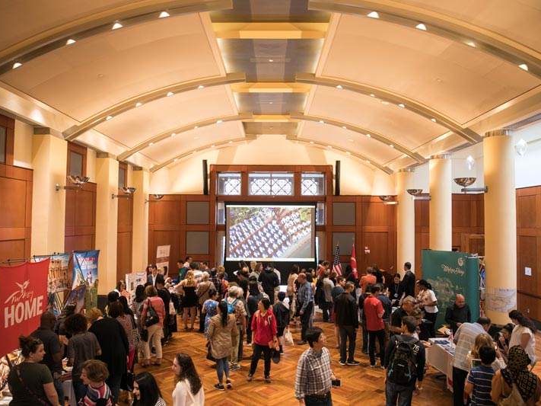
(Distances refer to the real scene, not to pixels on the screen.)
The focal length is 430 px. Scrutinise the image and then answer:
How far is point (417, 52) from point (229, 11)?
3.10 m

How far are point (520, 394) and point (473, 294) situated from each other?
4.46 m

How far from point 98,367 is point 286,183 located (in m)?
12.8

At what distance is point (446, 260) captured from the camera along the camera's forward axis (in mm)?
8587

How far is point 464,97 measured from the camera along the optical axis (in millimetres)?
7545

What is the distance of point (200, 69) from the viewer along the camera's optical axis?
8306mm

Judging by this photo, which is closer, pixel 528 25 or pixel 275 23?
pixel 528 25

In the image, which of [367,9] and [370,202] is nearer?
[367,9]

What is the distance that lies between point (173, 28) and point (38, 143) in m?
3.54

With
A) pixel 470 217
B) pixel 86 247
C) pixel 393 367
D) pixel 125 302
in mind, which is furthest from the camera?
pixel 470 217

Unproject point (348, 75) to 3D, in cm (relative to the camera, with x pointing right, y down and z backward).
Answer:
(155, -252, -841)

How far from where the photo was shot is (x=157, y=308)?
691 cm

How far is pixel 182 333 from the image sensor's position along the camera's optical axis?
943cm

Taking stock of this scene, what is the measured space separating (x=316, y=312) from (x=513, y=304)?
209 inches

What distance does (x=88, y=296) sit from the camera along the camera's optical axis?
840cm

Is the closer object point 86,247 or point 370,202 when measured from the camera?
point 86,247

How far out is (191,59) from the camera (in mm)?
7787

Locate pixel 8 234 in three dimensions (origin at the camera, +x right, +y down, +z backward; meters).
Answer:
(-4.39, 0.52, -7.20)

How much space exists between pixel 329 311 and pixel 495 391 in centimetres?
751

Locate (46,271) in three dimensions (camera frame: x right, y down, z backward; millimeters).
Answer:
(-3458, 1059, -6632)

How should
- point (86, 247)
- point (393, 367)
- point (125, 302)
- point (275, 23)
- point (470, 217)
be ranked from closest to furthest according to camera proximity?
point (393, 367), point (125, 302), point (275, 23), point (86, 247), point (470, 217)

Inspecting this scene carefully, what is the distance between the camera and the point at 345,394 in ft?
19.8

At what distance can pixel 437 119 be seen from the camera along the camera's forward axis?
856cm
